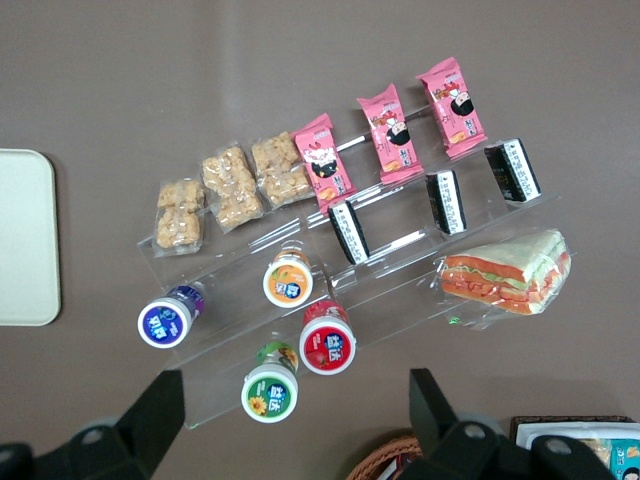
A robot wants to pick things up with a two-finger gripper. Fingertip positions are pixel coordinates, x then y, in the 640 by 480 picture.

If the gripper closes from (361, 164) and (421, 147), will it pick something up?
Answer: Yes

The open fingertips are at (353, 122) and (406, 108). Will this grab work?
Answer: Yes

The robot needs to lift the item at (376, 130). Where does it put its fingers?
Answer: [[363, 147], [409, 130]]

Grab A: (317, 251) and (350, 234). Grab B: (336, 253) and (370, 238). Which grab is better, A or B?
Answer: B

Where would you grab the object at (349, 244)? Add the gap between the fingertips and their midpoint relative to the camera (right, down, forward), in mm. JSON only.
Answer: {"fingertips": [[328, 238], [366, 223]], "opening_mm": 51, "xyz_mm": [29, -12, 477]}

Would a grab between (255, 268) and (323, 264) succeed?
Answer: Yes

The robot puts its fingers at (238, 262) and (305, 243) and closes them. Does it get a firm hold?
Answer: No

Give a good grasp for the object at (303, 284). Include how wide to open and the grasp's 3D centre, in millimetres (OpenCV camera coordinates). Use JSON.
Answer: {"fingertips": [[259, 291], [318, 257]], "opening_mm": 81, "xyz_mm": [-42, 40, 455]}

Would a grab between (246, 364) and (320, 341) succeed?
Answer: No

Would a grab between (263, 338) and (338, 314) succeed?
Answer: No

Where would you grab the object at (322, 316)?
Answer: [[291, 339], [363, 333]]

